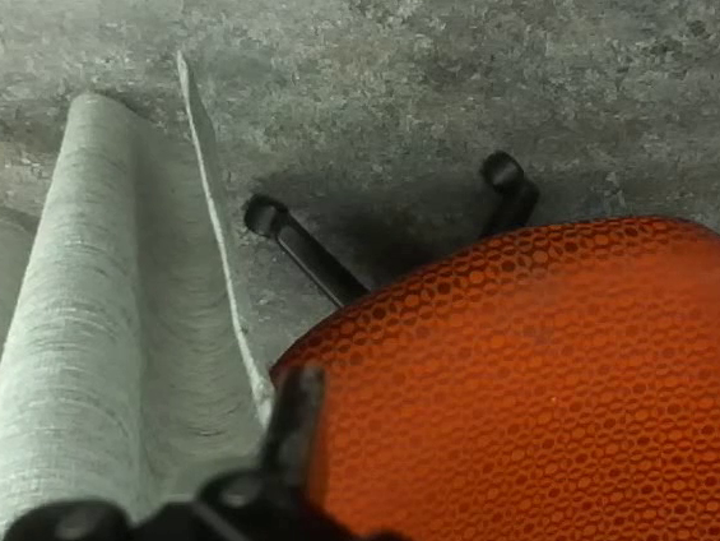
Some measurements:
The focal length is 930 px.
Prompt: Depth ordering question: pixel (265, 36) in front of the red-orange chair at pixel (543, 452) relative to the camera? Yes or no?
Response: No

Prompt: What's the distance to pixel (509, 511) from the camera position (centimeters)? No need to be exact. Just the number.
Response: 84

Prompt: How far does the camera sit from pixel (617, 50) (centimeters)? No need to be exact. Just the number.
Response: 126

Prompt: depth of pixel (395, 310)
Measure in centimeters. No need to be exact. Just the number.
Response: 78

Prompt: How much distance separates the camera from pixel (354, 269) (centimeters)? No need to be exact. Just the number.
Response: 130

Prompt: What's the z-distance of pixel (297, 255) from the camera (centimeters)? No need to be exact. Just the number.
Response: 122

